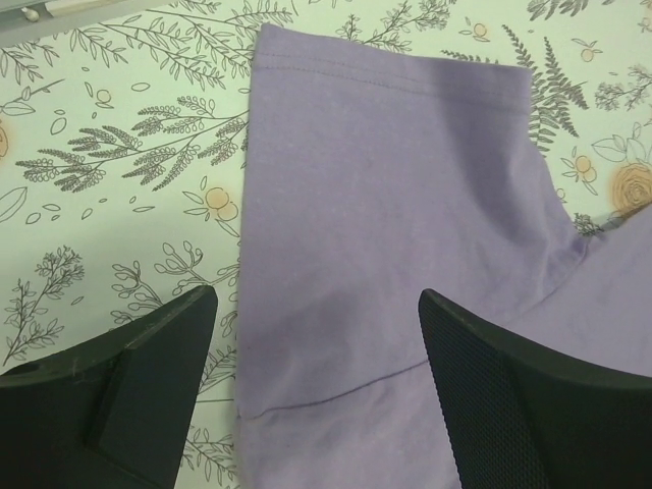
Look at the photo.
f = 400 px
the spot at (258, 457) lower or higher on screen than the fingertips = lower
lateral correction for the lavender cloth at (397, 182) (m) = right 0.04
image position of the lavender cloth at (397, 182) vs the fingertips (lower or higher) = higher
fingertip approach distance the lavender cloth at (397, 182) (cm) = 8
